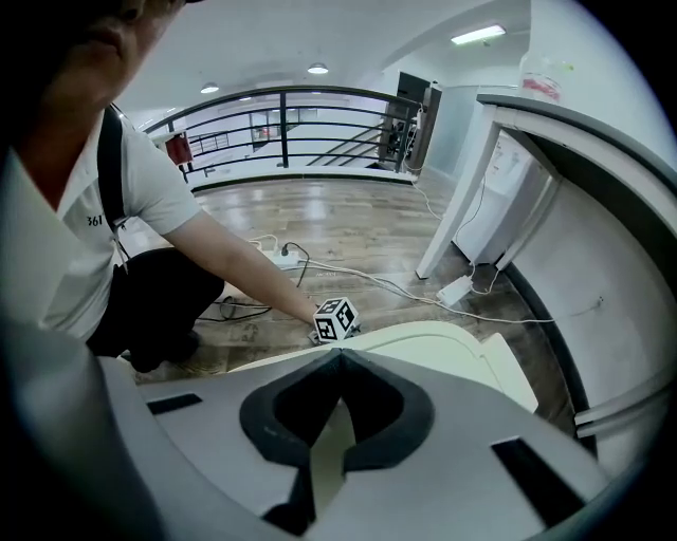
Looking at this photo, what's the depth of the point at [418, 172]?
Answer: From where the picture was taken, the point at [418, 172] is about 192.4 cm away.
What's the extra depth of the point at [417, 144] beyond the point at [376, 201]?
Answer: Seen from the camera, the point at [417, 144] lies further off than the point at [376, 201] by about 29.3 cm.
i need the depth for the point at [272, 295]
Answer: The distance between the camera and the point at [272, 295] comes out to 32.0 cm.
Of the point at [483, 241] and the point at [250, 343], which has the smaller depth?
Answer: The nearer to the camera, of the point at [483, 241] and the point at [250, 343], is the point at [250, 343].
What's the depth to the point at [438, 306]?
Answer: The image puts the point at [438, 306] at a depth of 62.9 cm.
